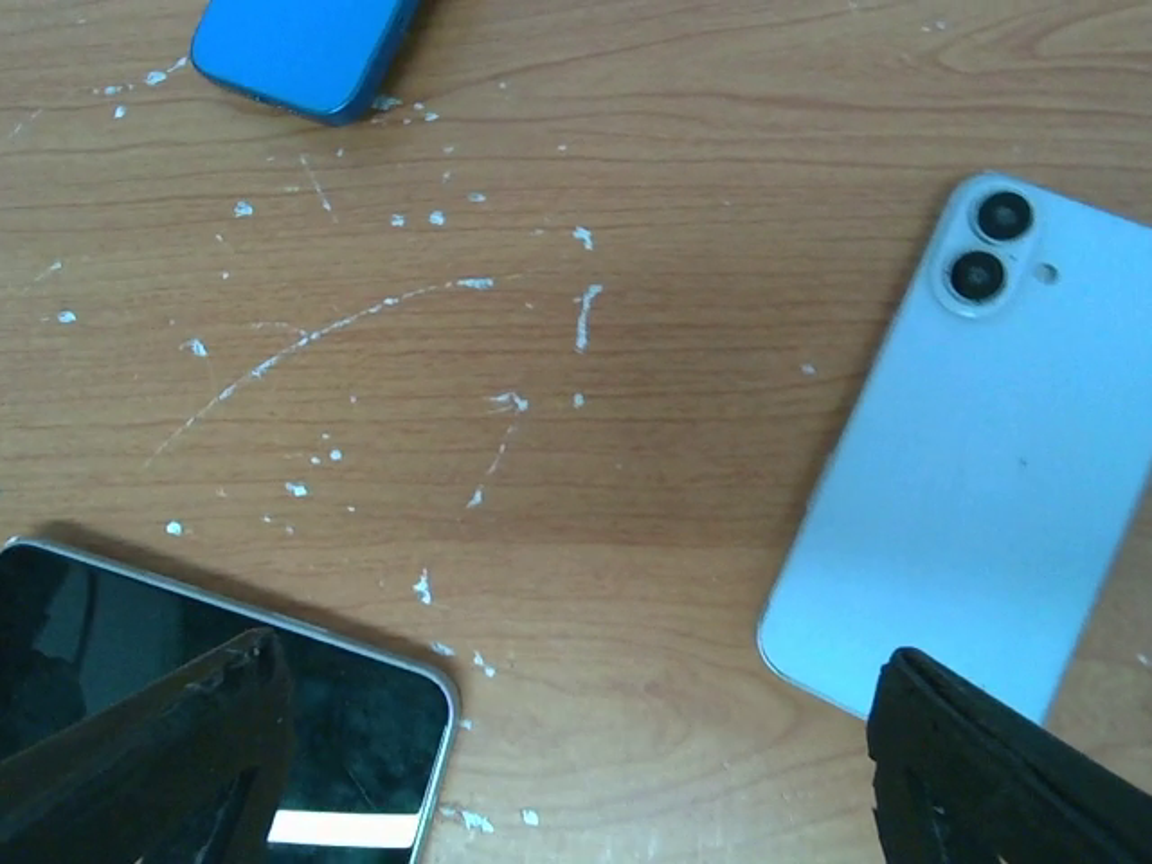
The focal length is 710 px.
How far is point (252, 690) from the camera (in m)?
0.083
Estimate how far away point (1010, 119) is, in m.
0.197
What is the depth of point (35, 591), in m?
0.205
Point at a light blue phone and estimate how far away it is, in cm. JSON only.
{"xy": [974, 503], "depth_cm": 17.9}
